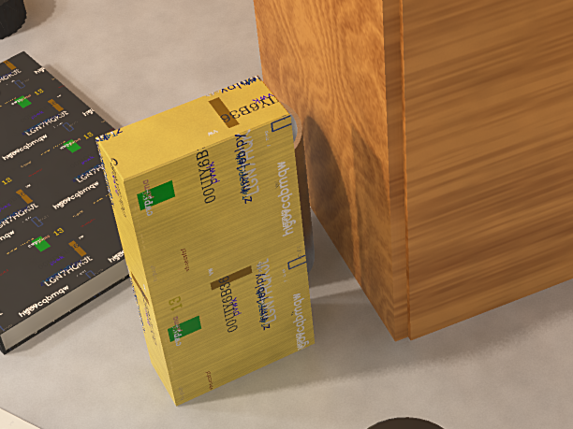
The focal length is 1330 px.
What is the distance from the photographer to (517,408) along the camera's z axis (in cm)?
76.7

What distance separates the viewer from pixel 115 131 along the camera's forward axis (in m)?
0.68

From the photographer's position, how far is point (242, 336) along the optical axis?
2.547 ft

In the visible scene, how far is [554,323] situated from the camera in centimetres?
81.0

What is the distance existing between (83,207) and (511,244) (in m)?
0.29

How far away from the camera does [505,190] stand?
2.466ft

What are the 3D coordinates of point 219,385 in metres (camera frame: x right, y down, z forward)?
(-0.040, 0.103, 0.795)

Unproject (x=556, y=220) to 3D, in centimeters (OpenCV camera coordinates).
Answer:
(16.1, 0.3, 78.9)

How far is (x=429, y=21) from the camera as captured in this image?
0.65m

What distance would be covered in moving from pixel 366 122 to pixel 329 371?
6.55 inches

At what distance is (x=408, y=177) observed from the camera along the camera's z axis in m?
0.71

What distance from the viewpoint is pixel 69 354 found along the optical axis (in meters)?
0.82

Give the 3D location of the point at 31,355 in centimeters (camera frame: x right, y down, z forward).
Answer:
(-15.9, 8.8, 82.6)

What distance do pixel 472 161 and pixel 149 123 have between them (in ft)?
0.58

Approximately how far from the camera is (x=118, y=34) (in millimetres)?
1055
